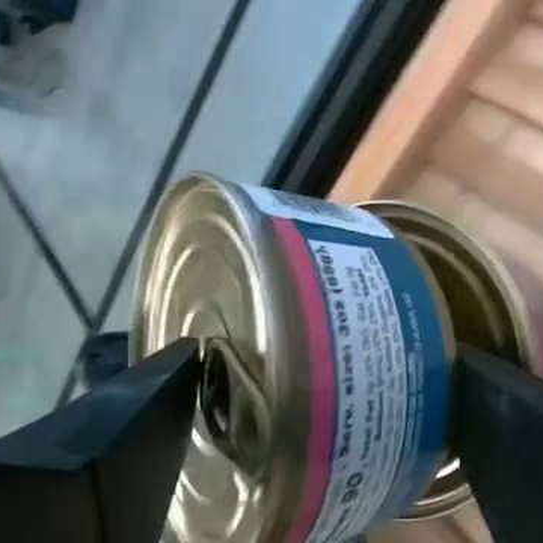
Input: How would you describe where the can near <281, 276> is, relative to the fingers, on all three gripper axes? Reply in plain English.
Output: I'd say 0.9 cm left, 2.7 cm up and 1.8 cm back.
